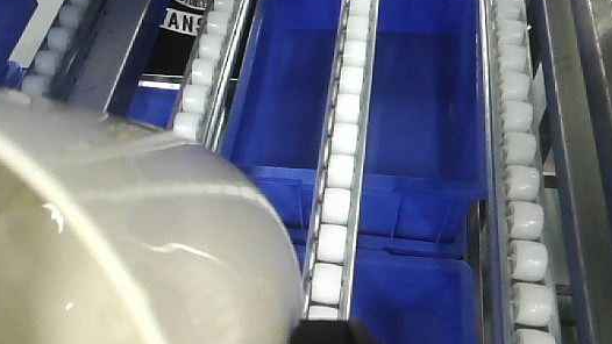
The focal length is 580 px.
> The white foam block at <529, 258> narrower than 14 mm?
Options: Yes | No
No
> Identify the direction, left or right, in which the white foam block at <529, 258> must move to be horizontally centred in the picture.
Options: left | right
left
